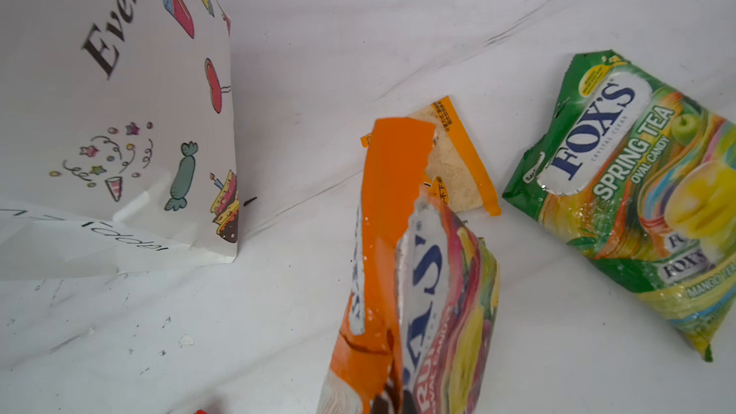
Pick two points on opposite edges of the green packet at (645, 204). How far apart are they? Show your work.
Real size ≈ 11.9 cm
Endpoints: (605, 273), (703, 107)
Size in the image = √((703 - 605)² + (273 - 107)²) = 193 px
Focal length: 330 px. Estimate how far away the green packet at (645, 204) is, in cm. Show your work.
Distance = focal length × real size / size in the image = 330 × 11.9 / 193 = 20.3 cm
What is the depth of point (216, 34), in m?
0.222
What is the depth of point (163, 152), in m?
0.170
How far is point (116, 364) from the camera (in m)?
0.272
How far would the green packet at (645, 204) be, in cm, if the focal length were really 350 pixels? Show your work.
Distance = focal length × real size / size in the image = 350 × 11.9 / 193 = 21.6 cm
